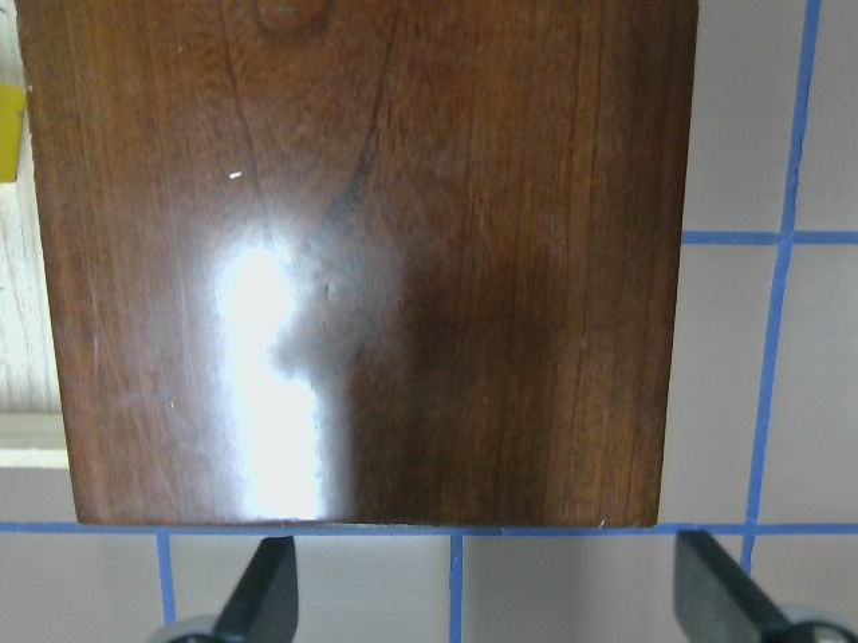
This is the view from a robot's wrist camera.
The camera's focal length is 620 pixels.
gap fingertips the block near 10,129	322 millimetres
